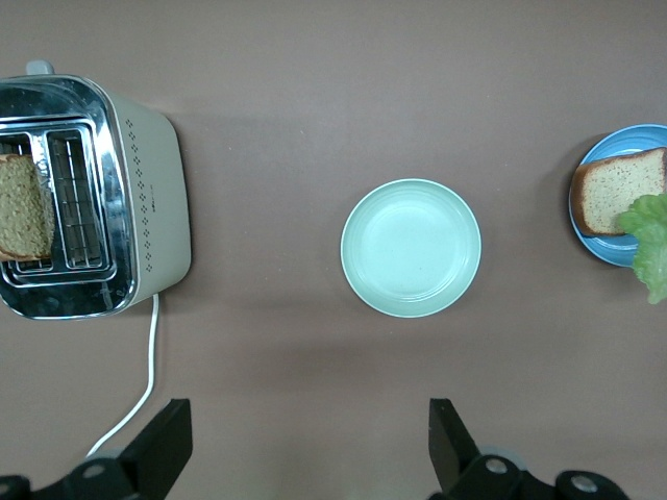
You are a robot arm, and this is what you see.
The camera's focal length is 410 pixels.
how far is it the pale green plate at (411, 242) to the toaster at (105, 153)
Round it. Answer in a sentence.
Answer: The straight-line distance between the pale green plate at (411, 242) and the toaster at (105, 153) is 40 cm.
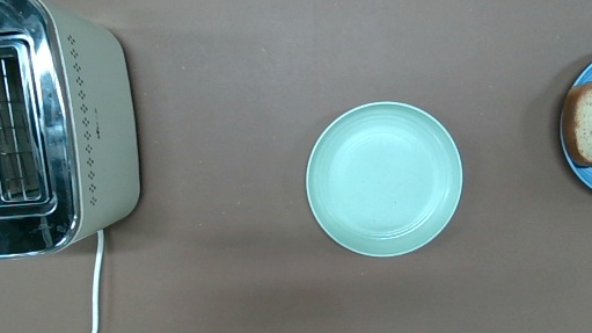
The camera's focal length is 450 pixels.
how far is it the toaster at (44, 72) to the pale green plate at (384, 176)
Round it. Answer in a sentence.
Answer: The straight-line distance between the toaster at (44, 72) and the pale green plate at (384, 176) is 40 cm.
